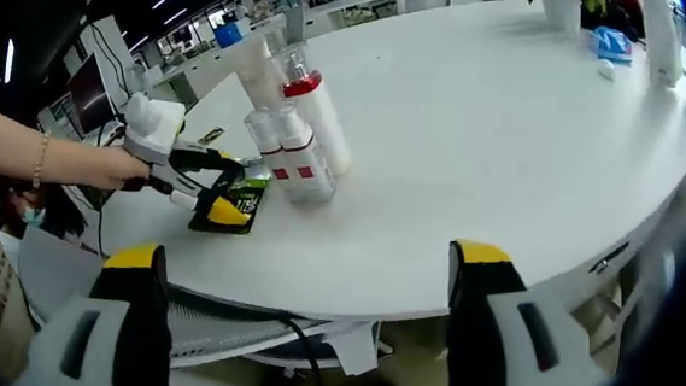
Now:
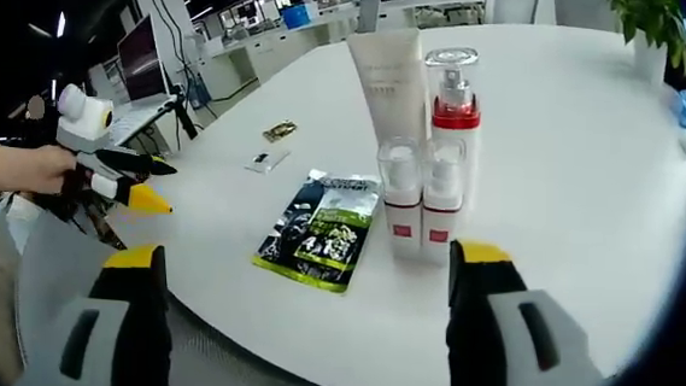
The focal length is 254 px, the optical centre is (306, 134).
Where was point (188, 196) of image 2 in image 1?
[144, 200]
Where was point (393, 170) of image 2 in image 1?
[258, 129]
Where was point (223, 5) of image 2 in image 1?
[159, 32]
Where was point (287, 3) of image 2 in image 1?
[221, 22]
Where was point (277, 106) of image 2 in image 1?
[209, 117]
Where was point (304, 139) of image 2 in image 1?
[229, 138]
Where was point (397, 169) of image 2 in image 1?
[260, 128]
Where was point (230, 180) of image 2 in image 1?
hidden
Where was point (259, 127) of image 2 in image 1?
[196, 136]
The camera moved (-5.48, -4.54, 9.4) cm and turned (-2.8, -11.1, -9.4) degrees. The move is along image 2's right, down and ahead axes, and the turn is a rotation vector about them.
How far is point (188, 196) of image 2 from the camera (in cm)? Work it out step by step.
Same point in image 1: (144, 200)
Lens distortion: too large to triangulate
Depth by eye ≈ 41.9 cm
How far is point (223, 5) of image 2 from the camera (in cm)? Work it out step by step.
Same point in image 1: (159, 32)
Lens distortion: too large to triangulate
Depth by eye ≈ 506.8 cm
